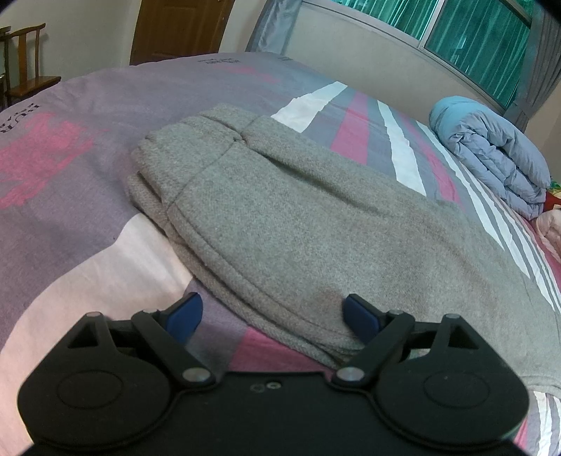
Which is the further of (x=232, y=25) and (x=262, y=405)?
(x=232, y=25)

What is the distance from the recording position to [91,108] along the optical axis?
21.6cm

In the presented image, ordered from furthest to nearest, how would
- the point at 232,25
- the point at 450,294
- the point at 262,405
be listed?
the point at 232,25 > the point at 450,294 > the point at 262,405

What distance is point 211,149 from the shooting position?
0.17 meters

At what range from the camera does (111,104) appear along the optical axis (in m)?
0.23

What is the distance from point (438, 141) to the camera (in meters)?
0.77

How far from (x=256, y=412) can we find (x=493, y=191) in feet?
3.17

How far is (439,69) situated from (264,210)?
5.749 ft

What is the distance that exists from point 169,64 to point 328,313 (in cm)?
54.5

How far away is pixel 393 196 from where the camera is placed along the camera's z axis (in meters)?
0.23

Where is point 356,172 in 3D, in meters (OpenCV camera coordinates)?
(0.074, -0.063, 0.232)

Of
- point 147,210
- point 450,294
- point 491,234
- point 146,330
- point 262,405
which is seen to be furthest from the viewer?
point 491,234

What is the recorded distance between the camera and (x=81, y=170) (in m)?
0.15

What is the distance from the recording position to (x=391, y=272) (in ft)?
0.54

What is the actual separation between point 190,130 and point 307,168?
0.307 ft

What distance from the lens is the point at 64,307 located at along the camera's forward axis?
9.0cm

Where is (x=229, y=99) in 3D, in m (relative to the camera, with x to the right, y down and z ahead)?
(-0.070, -0.205, 0.339)

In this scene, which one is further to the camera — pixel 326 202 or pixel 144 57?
pixel 144 57

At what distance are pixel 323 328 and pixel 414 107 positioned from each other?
1.69m

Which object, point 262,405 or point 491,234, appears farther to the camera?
point 491,234

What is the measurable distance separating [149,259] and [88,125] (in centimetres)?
18.4

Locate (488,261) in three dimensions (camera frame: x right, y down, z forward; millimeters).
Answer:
(258, 27, 241)

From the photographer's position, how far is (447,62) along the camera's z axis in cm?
111.2
